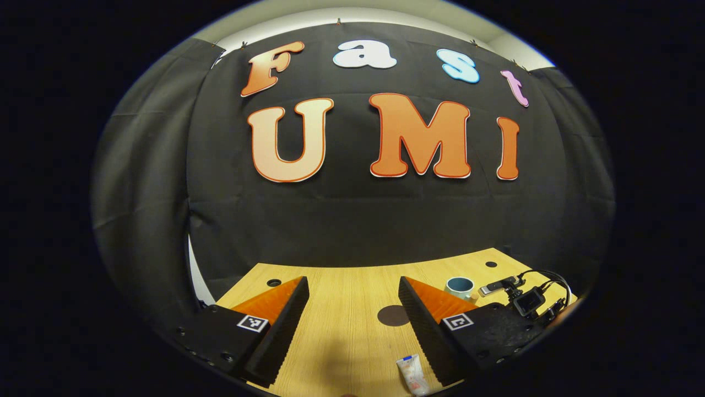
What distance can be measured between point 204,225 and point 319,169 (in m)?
0.593

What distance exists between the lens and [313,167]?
0.542 metres

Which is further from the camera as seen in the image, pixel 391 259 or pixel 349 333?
pixel 391 259

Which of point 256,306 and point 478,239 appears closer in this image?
point 256,306

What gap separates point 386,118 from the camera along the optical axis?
0.499 metres

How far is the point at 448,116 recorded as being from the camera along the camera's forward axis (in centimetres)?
49.4

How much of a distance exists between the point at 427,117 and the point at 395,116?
11.9 cm

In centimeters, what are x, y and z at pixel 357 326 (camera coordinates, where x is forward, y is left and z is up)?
(32.5, -1.3, -34.2)

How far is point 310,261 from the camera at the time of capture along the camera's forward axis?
0.617 m

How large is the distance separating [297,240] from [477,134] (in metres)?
0.832

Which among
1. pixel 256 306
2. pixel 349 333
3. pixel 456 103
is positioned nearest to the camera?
pixel 256 306

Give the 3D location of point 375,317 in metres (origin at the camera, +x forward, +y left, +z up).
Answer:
(0.356, -0.060, -0.335)

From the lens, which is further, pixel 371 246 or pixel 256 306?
pixel 371 246

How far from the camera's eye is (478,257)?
0.589 meters

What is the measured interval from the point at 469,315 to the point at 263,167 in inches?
25.03

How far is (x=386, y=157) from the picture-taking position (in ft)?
1.735

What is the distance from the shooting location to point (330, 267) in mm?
626

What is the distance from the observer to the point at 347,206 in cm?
57.5

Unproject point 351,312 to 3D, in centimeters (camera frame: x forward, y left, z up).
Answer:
(38.4, 0.2, -33.3)

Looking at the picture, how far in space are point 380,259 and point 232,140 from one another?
0.763 meters

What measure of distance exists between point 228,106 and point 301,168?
0.477 m

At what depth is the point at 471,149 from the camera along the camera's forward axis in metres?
0.525

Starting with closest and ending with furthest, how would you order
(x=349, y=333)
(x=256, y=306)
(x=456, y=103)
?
(x=256, y=306)
(x=349, y=333)
(x=456, y=103)
